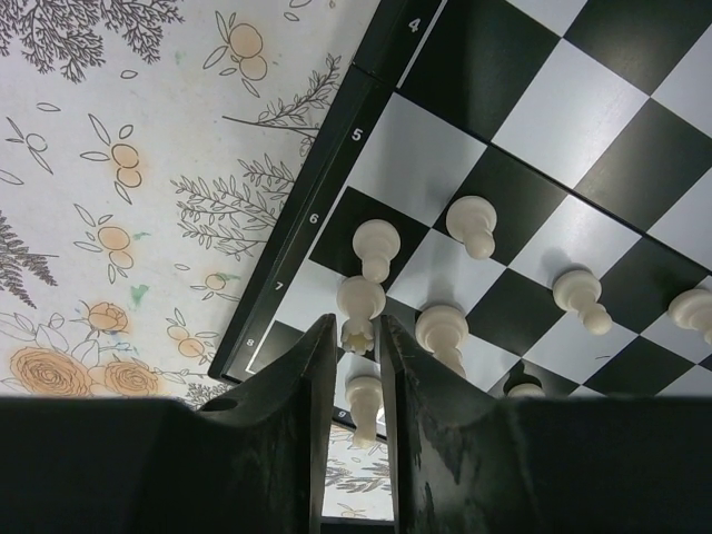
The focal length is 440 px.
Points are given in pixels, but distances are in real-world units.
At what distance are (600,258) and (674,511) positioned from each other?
137 mm

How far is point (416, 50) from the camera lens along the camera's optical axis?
11.9cm

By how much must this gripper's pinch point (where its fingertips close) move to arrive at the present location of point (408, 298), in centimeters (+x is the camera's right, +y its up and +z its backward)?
(2.0, 0.9, -1.3)

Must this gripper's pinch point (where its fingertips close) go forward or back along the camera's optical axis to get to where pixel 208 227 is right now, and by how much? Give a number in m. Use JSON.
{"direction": "forward", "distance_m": 0.020}

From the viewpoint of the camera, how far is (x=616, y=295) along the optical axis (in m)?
0.157

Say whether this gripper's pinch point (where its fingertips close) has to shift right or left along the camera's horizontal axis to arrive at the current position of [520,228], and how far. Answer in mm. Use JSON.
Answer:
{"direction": "right", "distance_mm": 55}

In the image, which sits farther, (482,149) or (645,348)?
(645,348)

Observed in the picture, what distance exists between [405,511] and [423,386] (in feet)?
0.085

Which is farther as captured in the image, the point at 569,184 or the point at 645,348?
the point at 645,348

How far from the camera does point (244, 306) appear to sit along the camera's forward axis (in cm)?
16.9

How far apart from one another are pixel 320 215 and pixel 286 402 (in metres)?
0.081

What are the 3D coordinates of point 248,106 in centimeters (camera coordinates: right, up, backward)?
(-3.7, 5.5, -14.4)

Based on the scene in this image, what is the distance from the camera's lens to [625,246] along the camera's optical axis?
0.481ft

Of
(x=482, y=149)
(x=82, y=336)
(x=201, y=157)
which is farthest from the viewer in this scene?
(x=82, y=336)

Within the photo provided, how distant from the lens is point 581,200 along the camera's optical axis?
0.455ft

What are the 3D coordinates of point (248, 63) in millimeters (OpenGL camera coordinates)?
(-35, 66, -137)

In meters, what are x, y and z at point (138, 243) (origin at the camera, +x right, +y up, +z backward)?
(-0.089, 0.012, -0.174)

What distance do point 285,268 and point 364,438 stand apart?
71 mm

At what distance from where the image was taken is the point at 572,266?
0.497 feet

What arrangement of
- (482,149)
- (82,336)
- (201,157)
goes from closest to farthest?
(482,149), (201,157), (82,336)

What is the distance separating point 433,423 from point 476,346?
0.120m

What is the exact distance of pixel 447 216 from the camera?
14.1cm

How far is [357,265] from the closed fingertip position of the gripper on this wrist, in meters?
0.023

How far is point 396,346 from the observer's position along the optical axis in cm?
11.3

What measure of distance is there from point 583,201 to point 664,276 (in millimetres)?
45

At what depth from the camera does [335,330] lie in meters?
0.153

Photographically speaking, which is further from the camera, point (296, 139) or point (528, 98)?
point (296, 139)
